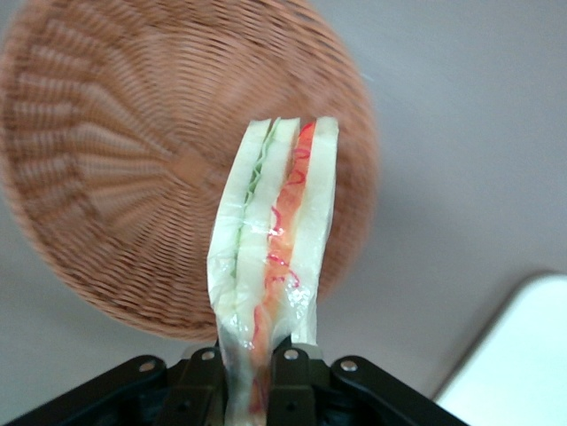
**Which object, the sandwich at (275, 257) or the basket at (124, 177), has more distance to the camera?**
the basket

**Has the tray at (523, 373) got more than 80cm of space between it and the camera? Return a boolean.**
false

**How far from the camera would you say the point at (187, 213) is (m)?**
0.311m

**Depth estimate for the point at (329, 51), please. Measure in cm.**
21.5cm

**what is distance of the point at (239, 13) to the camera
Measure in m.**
0.235m

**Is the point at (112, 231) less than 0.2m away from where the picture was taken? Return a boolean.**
false

